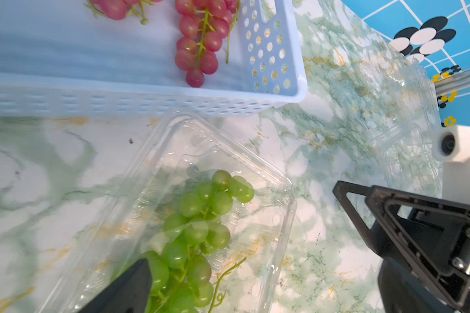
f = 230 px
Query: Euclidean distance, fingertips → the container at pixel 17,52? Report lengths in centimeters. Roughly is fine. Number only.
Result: 22
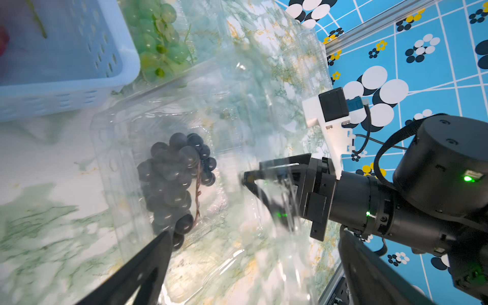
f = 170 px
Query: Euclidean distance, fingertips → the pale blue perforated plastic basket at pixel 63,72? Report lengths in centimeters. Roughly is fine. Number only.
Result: 21
